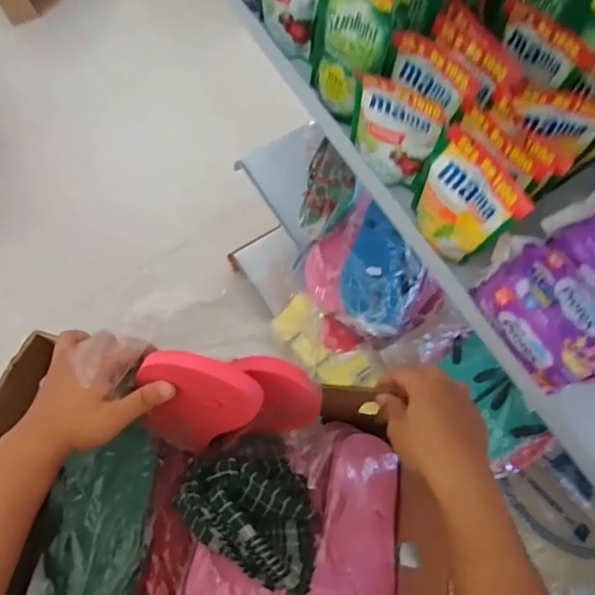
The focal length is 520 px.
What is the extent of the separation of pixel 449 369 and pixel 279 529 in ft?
1.05

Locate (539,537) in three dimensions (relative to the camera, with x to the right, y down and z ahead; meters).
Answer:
(0.297, 0.295, 0.633)

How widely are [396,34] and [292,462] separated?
0.43 meters

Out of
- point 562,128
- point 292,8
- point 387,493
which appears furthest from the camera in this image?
point 387,493

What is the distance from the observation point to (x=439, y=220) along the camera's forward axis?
461 mm

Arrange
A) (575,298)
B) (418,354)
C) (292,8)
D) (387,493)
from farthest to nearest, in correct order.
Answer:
1. (418,354)
2. (387,493)
3. (292,8)
4. (575,298)

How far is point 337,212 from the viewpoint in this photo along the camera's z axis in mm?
840

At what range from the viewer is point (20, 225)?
1519 mm

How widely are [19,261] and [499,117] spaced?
1435mm

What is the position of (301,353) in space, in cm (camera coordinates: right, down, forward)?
(0.8, 11.8, 109.2)

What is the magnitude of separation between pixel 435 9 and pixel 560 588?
660 millimetres

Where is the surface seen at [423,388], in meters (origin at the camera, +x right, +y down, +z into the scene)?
(0.107, 0.078, 0.439)

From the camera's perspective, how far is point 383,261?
80.0cm

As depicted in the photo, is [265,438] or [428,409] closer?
[428,409]

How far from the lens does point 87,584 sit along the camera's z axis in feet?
1.65

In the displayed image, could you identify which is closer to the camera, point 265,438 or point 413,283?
point 265,438

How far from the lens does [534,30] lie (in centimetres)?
45.9

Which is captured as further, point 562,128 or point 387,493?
point 387,493

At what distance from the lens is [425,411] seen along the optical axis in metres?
0.42

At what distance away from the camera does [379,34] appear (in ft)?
1.44

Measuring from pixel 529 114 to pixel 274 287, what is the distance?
91.1cm

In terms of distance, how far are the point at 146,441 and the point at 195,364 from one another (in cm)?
22.1

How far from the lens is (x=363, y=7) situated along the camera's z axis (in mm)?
437
